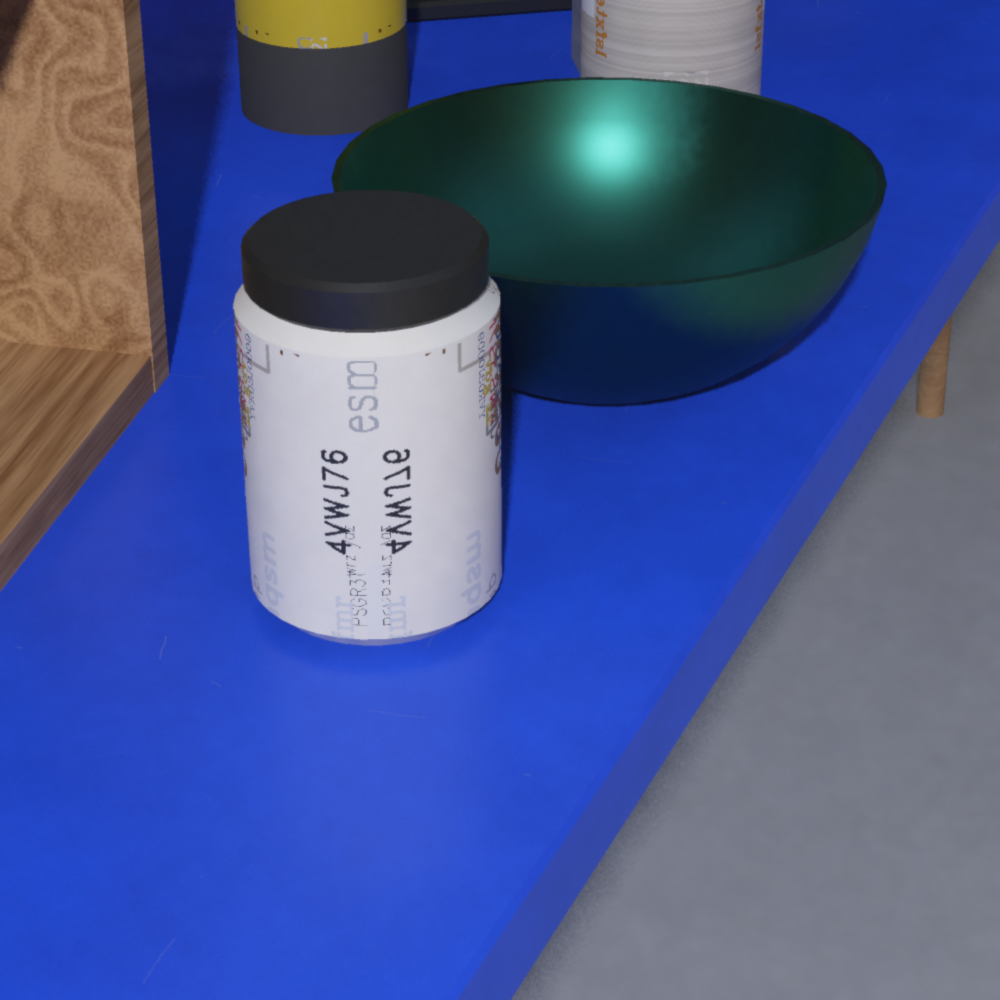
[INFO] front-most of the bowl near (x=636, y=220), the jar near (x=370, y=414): jar
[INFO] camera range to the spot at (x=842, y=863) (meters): 1.901
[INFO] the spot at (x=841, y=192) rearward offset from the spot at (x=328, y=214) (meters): 0.182
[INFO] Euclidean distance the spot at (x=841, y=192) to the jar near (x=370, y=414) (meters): 0.278
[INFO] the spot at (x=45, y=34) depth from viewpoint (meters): 0.816
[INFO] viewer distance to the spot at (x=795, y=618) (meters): 2.208
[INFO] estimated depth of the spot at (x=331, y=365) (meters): 0.679
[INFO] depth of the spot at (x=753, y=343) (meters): 0.823
